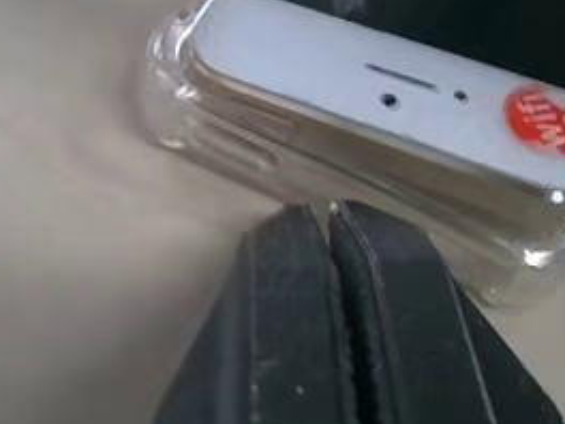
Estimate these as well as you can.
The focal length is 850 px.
<question>Estimate the camera's range to the spot at pixel (114, 13).</question>
<answer>12.2 centimetres.</answer>
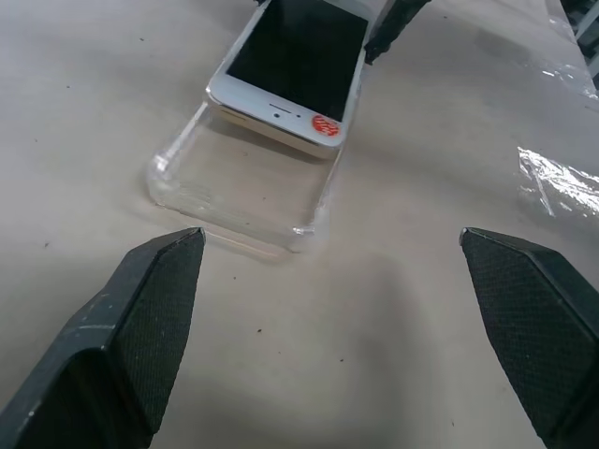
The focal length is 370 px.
<question>Estimate the camera's range to the spot at pixel (328, 354).</question>
<answer>10.4 centimetres.</answer>
